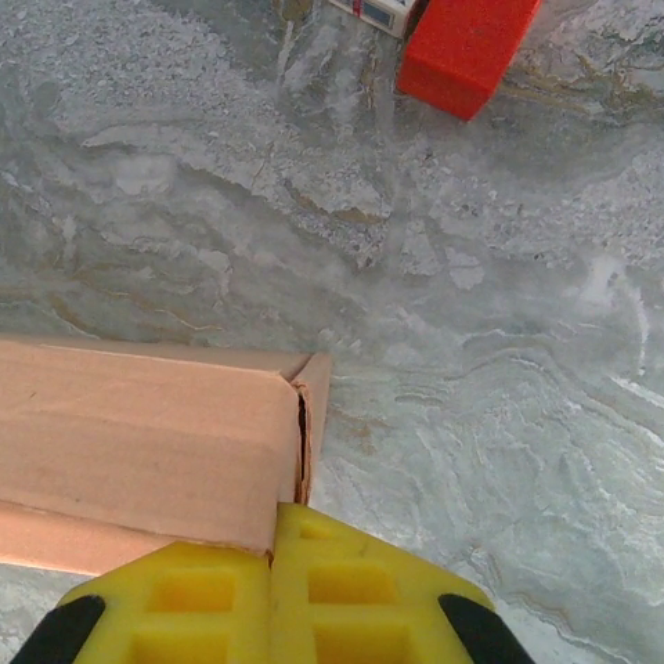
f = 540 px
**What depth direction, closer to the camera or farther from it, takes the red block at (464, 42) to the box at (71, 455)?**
closer

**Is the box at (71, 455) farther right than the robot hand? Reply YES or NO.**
NO.

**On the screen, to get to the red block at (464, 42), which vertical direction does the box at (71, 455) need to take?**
up

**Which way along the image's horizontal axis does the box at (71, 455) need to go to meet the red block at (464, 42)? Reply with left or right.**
right

